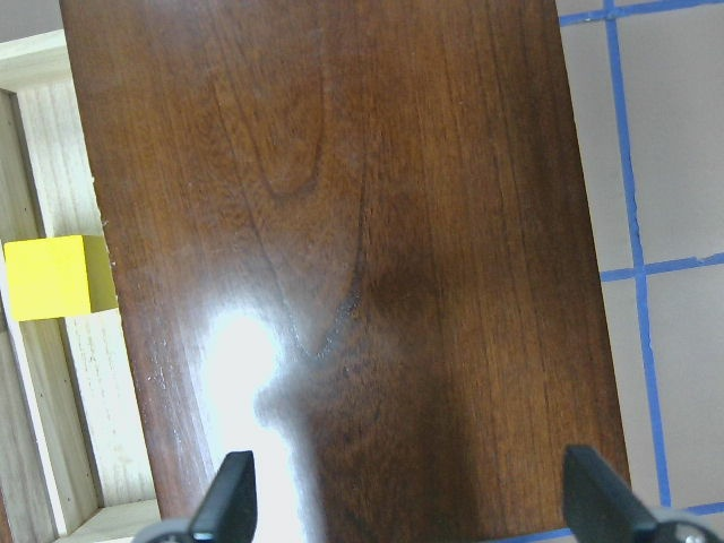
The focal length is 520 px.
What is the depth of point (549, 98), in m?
0.279
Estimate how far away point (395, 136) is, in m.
0.280
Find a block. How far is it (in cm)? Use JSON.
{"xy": [59, 276], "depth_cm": 33.9}
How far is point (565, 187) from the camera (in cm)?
28.1
